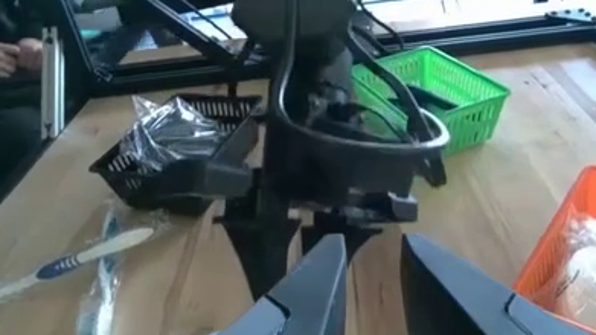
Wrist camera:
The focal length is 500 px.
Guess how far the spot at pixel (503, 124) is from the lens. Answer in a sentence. The distance between the lens and the spot at pixel (503, 124) is 513mm.
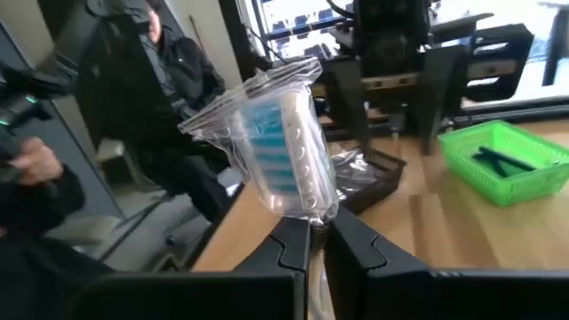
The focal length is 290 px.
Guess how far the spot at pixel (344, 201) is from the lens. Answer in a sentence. The distance between the lens and the spot at pixel (344, 201) is 410mm.
